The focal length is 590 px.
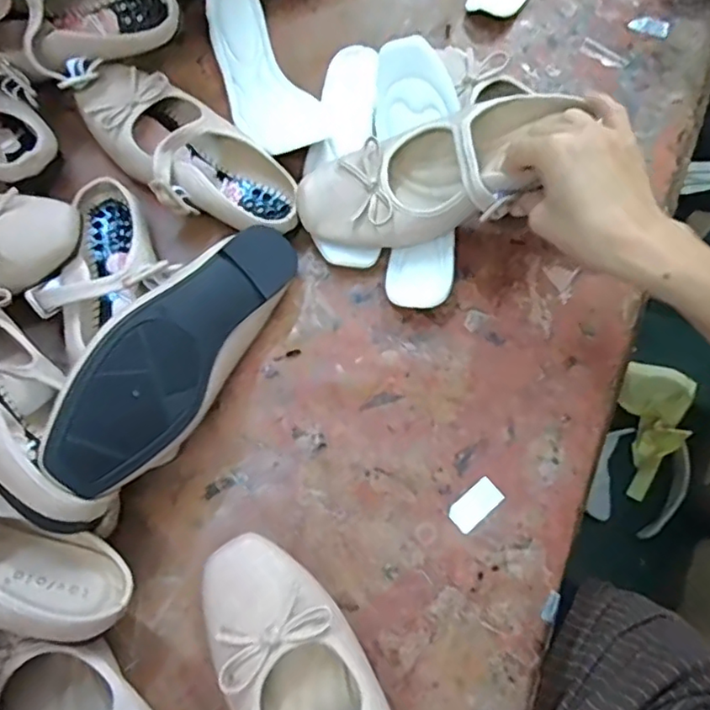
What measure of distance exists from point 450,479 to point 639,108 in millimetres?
397

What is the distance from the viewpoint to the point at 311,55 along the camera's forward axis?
0.578 m

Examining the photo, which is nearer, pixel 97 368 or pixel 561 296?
pixel 97 368

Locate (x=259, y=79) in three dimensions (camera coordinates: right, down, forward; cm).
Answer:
(-9.2, -26.6, 57.2)

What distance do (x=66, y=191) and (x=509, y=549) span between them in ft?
1.602

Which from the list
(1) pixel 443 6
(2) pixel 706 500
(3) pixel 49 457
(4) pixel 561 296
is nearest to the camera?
(3) pixel 49 457

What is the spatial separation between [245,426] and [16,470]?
0.155 m

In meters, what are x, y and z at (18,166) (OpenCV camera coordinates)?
(-0.273, -0.152, 0.480)

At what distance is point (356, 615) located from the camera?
0.404 m

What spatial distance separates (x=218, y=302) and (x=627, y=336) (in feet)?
1.068

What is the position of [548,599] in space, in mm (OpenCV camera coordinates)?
(132, 167, 405)

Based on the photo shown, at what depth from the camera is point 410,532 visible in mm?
423

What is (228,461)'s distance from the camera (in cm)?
44.3

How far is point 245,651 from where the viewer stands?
0.359 meters

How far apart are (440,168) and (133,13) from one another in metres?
0.304

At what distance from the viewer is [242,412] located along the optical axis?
455mm

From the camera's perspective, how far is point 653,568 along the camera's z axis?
43.22 inches

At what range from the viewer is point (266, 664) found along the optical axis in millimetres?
358

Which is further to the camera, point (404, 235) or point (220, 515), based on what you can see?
point (404, 235)

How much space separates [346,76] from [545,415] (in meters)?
0.363

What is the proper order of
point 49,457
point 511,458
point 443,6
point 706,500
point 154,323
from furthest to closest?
1. point 706,500
2. point 443,6
3. point 511,458
4. point 154,323
5. point 49,457

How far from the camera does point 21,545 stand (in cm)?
37.6

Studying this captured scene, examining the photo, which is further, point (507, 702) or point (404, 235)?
point (404, 235)
